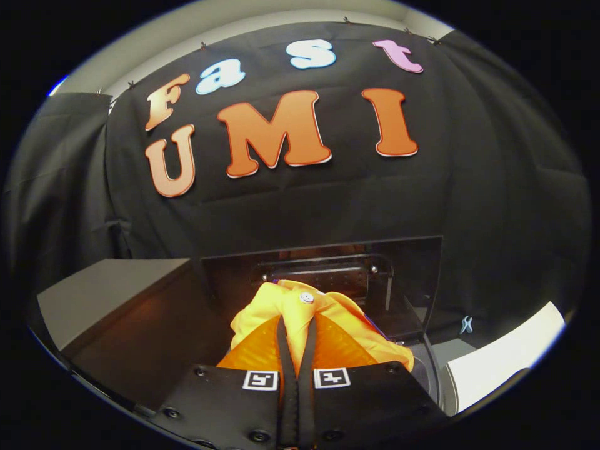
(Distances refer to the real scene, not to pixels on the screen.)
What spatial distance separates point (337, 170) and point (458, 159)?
0.496m

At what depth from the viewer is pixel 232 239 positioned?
0.735 metres

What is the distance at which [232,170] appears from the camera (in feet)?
2.185

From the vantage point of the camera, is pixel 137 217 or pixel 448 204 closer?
pixel 448 204

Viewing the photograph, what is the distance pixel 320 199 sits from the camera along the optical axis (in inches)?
25.83

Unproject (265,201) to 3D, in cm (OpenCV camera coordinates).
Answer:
(-11.7, -9.2, 68.1)

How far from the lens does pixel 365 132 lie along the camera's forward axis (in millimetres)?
578

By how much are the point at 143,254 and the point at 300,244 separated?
2.861 ft

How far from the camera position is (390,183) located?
612 mm

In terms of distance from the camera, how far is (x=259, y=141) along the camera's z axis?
629mm

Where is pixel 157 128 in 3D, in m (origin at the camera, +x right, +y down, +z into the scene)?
(-0.672, -0.532, 0.658)

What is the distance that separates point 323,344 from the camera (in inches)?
3.65

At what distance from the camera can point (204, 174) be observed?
685mm

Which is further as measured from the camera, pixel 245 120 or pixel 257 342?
pixel 245 120

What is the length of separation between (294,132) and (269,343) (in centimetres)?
67.0

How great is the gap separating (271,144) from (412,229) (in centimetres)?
59.3

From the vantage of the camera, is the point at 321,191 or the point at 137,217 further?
the point at 137,217

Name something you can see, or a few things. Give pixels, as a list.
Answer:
- glossy raised lid (410, 262)
- grey box (103, 293)
- bright yellow garment (297, 309)
- washing machine (242, 274)
